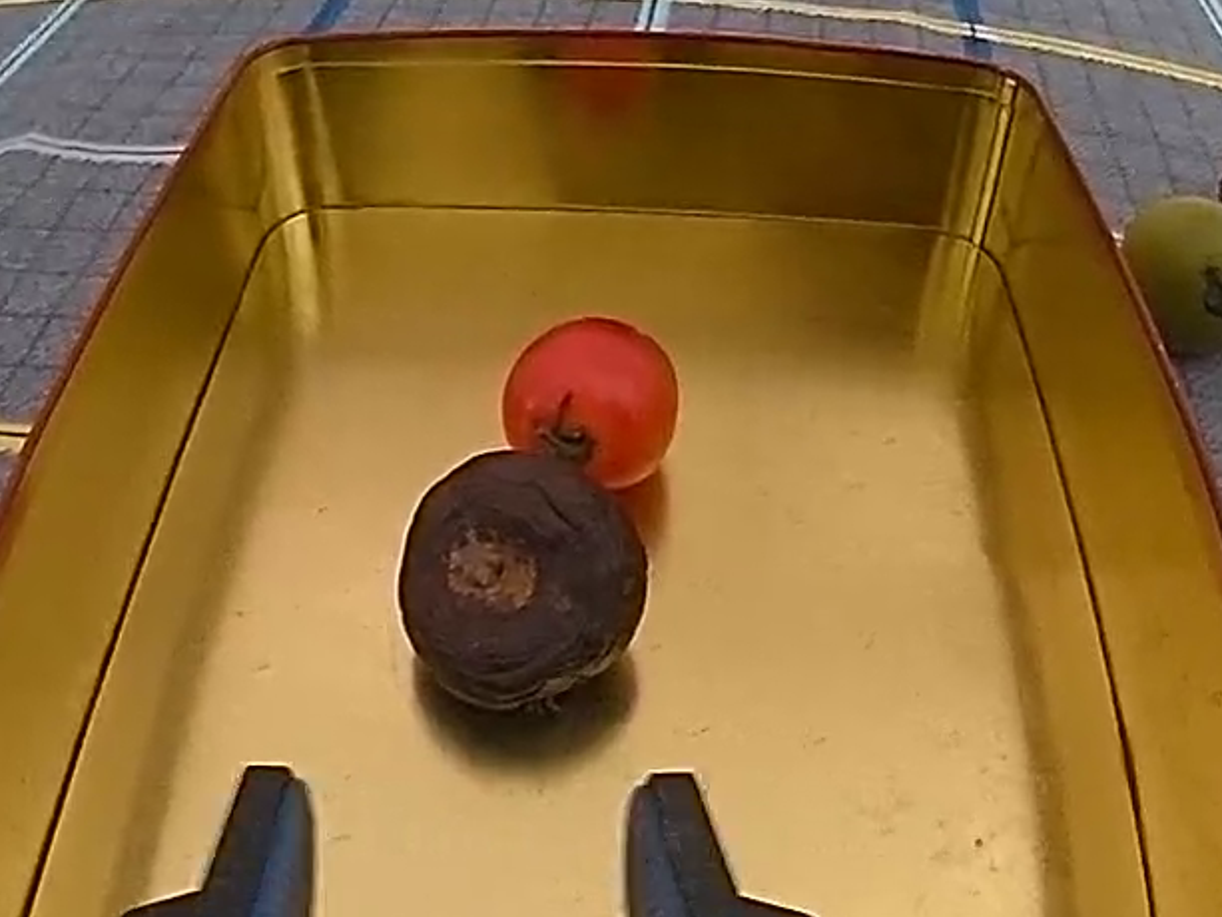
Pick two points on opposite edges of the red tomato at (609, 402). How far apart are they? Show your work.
Actual span: about 3.1 cm
Edge pixels: (517, 360), (675, 432)
Apparent span = sqrt((675 - 517)^2 + (432 - 360)^2) = 174 px
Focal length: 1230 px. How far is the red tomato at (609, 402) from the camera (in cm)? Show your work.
Distance from the camera = focal length * actual span / apparent span = 1230 * 3.1 / 174 = 21.9 cm
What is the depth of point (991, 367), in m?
0.245
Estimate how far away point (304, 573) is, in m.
0.223
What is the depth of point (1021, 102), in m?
0.233
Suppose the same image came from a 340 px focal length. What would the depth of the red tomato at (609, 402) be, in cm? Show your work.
Distance from the camera = focal length * actual span / apparent span = 340 * 3.1 / 174 = 6.1 cm
